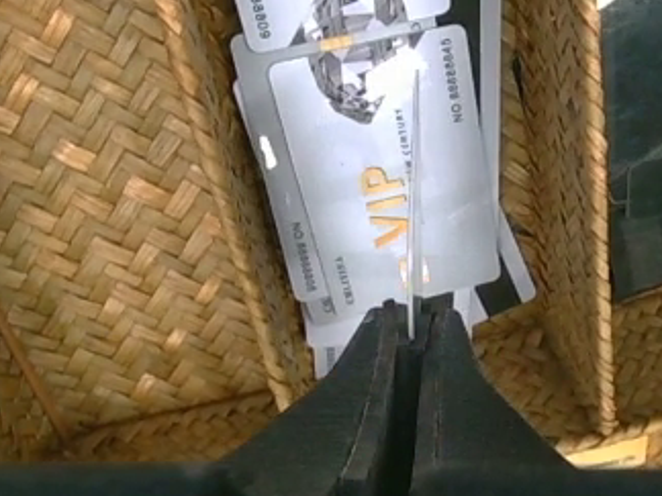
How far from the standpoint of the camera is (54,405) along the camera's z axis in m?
0.275

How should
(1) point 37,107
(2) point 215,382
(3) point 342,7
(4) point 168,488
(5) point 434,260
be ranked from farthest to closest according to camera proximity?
(2) point 215,382 → (5) point 434,260 → (1) point 37,107 → (3) point 342,7 → (4) point 168,488

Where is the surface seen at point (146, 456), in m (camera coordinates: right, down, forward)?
(-0.058, 0.067, 0.271)

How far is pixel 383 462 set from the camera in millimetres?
82

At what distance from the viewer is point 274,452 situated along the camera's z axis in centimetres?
8.4

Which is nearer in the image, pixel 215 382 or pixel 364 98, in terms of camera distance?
pixel 364 98

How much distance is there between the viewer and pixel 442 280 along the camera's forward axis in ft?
0.831

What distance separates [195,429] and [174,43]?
150 millimetres

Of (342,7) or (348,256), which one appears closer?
(342,7)

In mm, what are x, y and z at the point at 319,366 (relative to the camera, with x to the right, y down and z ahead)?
(-3, 39, 268)

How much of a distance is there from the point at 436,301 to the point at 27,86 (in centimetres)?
13.3

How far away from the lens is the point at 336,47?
213 mm

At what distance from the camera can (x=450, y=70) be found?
0.713 feet

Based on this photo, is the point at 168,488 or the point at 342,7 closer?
the point at 168,488

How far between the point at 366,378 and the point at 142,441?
0.611ft

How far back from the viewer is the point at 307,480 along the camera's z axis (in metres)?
0.074

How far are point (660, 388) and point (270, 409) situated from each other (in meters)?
0.127

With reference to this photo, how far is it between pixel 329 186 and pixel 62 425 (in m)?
0.123

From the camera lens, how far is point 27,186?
24.0 centimetres

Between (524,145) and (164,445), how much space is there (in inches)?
5.92

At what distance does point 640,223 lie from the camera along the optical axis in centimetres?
24.7

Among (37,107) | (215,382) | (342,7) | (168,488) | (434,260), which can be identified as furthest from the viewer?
(215,382)

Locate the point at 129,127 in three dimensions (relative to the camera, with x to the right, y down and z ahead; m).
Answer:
(-0.055, -0.034, 0.233)
